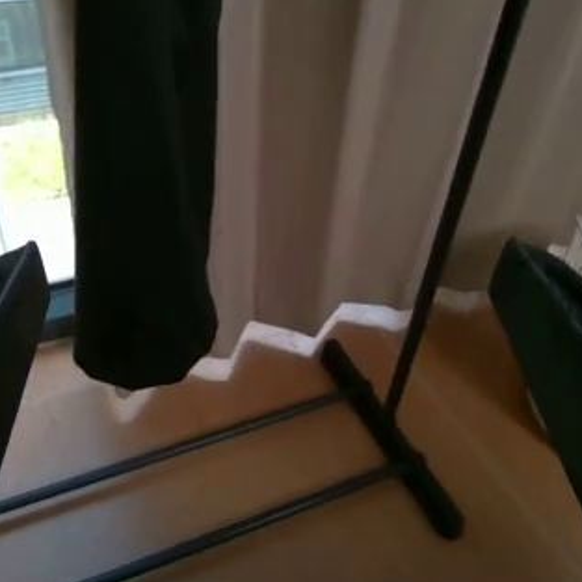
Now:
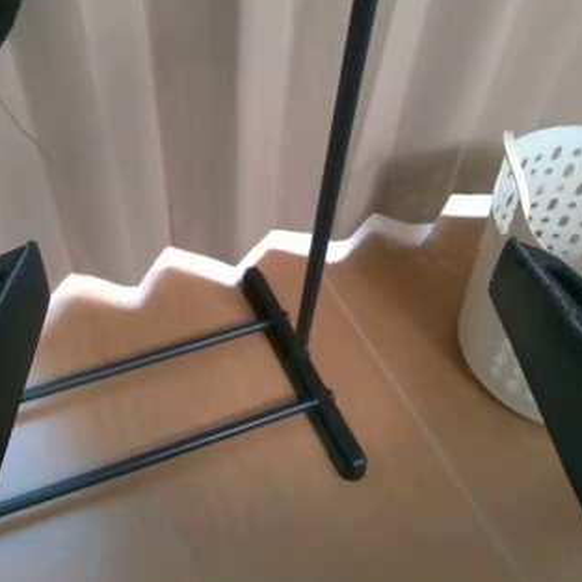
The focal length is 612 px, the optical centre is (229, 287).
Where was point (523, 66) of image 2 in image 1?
[567, 156]
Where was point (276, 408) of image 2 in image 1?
[367, 473]
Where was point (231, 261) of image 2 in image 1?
[310, 332]
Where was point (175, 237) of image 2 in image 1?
[259, 310]
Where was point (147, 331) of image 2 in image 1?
[238, 402]
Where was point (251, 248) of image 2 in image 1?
[327, 319]
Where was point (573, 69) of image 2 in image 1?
out of view
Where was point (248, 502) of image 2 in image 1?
[356, 563]
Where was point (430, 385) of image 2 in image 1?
[509, 448]
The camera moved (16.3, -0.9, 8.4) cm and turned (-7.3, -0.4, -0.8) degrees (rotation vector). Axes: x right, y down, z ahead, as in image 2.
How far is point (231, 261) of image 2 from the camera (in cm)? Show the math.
Match in image 1: (310, 332)
Lens distortion: small
Without the rotation = (310, 332) rotated by (7.3, 0.4, 0.8) degrees = (314, 255)
Parallax in x = 314 − 231 = 83 px
Pixels from centre = 314 − 229 = 85 px
Depth = (focal length × move right − pixels from centre × move ahead) ÷ parallax = (612 × 16.3 − 85 × 8.4) ÷ 83 = (9975.6 − 714) ÷ 83 = 9261.6 ÷ 83 = 111.6 cm
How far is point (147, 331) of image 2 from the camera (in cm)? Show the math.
Match in image 1: (238, 402)
Lens distortion: small
Without the rotation = (238, 402) rotated by (7.3, 0.4, 0.8) degrees = (241, 323)
Parallax in x = 241 − 147 = 94 px
Pixels from centre = 241 − 229 = 12 px
Depth = (focal length × move right − pixels from centre × move ahead) ÷ parallax = (612 × 16.3 − 12 × 8.4) ÷ 94 = (9975.6 − 100.8) ÷ 94 = 9874.8 ÷ 94 = 105.1 cm
